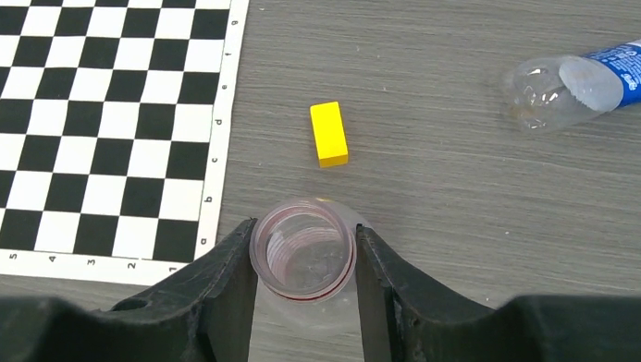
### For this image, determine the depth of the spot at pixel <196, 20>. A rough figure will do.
41 centimeters.

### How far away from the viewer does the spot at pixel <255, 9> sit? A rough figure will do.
41 centimeters.

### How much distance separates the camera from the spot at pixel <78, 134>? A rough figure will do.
38 centimeters.

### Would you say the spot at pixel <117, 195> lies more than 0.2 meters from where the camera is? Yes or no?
Yes.

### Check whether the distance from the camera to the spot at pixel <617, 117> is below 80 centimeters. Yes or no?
Yes.

